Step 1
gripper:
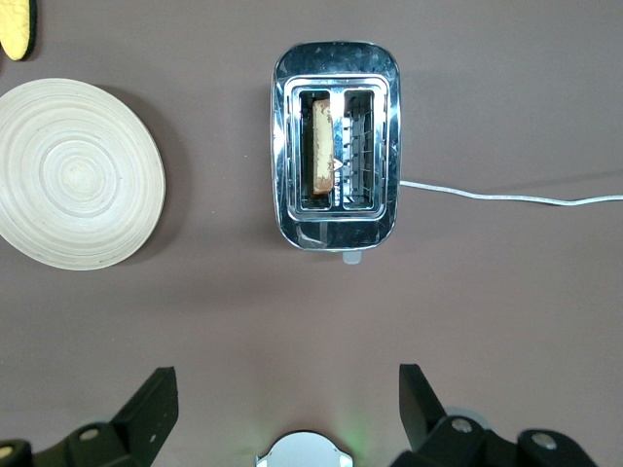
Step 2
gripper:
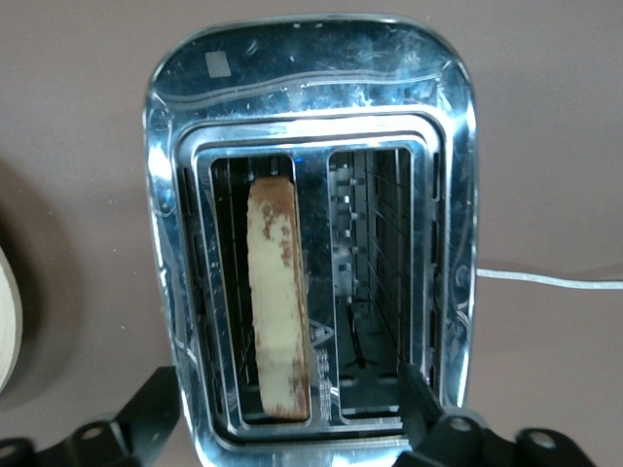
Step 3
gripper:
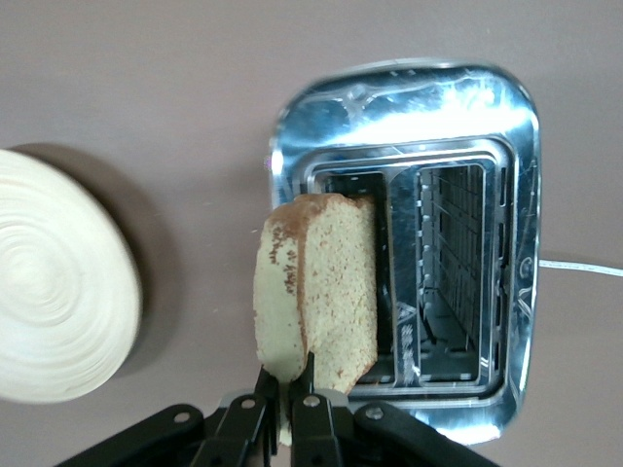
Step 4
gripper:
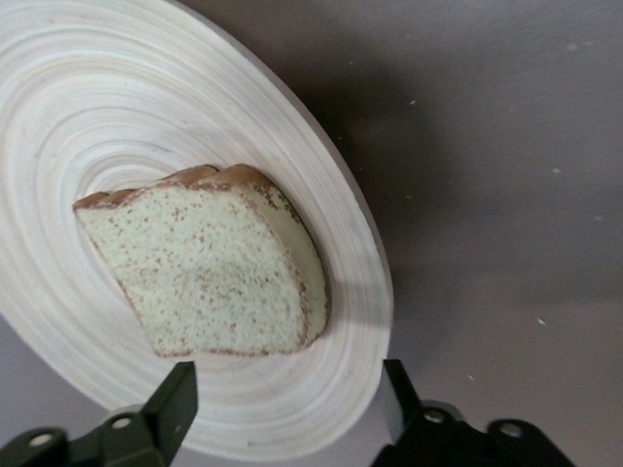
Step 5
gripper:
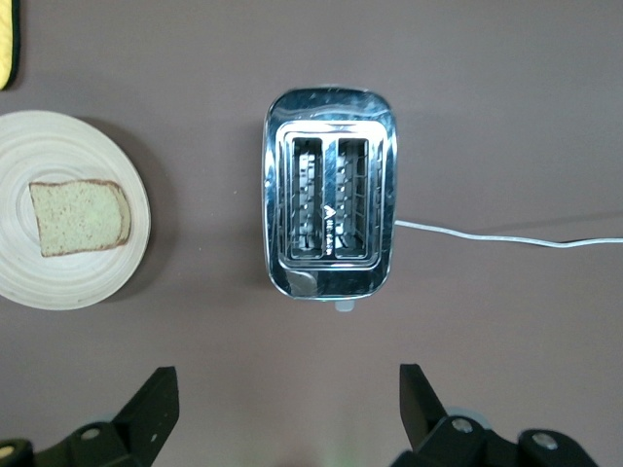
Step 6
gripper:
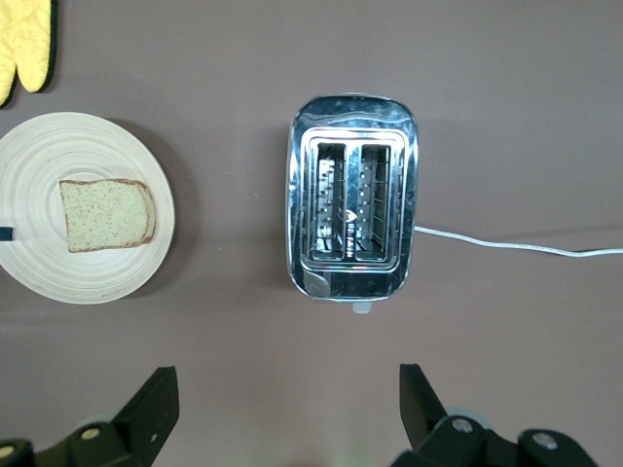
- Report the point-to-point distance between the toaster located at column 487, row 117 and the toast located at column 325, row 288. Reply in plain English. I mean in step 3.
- That's roughly 5.0in.
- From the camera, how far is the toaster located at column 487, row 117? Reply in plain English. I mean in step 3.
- It's roughly 7.8in from the lens.
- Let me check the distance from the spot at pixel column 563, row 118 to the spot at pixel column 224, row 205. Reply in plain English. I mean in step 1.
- 22.9in
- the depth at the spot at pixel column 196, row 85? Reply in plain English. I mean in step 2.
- 6.1in or so.
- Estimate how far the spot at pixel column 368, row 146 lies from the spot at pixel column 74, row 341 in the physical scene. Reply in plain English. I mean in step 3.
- Roughly 17.2in in a straight line.
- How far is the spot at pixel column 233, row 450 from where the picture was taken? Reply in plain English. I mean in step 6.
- I'd say 27.3in.
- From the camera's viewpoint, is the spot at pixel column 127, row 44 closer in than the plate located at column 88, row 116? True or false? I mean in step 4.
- true
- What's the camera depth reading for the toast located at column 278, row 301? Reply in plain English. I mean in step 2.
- About 6.4in.
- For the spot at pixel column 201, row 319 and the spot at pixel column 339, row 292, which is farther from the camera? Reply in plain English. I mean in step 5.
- The spot at pixel column 201, row 319 is the farther one.
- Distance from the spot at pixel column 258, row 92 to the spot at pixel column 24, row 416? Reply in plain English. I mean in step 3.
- I'd say 21.4in.
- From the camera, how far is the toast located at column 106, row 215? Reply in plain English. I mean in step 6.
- About 23.4in.
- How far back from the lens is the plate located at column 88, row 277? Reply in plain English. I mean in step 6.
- 24.3in or so.
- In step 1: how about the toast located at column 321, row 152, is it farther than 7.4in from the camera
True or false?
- true
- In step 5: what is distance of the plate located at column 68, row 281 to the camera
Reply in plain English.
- Depth: 23.5in.
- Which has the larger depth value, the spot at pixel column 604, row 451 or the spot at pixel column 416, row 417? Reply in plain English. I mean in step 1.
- the spot at pixel column 604, row 451
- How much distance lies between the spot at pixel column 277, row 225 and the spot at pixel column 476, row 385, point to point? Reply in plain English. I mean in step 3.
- About 7.3in.
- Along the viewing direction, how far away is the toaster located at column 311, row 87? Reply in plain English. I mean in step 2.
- Estimated at 6.2in.
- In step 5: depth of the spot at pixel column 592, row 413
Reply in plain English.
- About 27.3in from the camera.
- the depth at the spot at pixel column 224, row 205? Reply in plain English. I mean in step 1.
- Estimated at 25.3in.
